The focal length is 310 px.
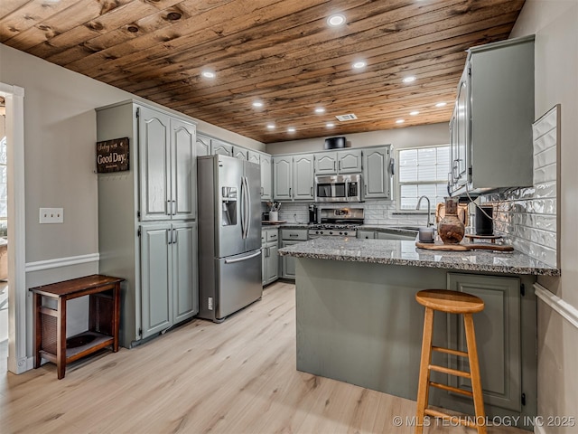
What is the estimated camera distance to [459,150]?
2.49 metres

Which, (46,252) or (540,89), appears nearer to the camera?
(540,89)

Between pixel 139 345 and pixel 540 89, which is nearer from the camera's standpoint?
pixel 540 89

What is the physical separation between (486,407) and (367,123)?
383 cm

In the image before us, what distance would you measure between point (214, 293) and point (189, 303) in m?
0.28

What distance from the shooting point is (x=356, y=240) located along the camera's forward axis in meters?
2.67

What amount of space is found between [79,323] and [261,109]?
9.99 feet

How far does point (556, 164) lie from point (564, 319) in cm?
70

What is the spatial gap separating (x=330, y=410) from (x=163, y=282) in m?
1.93

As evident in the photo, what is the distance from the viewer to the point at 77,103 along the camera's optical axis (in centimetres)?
279

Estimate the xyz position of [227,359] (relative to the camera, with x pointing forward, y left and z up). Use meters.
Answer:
(2.57, 0.51, -1.18)

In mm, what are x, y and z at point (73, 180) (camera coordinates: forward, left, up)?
(2740, 1913, 325)

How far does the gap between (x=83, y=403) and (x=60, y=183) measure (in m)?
1.74

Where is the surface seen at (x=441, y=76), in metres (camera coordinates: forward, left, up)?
(2.99, -1.47, 1.36)

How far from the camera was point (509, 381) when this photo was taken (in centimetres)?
173

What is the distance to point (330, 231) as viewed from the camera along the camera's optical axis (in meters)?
4.87

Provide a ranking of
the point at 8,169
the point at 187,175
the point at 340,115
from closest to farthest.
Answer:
the point at 8,169 < the point at 187,175 < the point at 340,115

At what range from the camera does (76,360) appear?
247 centimetres

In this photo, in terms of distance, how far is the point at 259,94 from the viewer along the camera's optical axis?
3.44 meters

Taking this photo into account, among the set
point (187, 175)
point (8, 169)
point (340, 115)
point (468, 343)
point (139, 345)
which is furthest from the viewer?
point (340, 115)

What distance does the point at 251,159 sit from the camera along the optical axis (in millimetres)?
4945

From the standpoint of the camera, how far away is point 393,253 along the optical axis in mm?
1983

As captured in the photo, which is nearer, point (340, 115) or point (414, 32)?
point (414, 32)
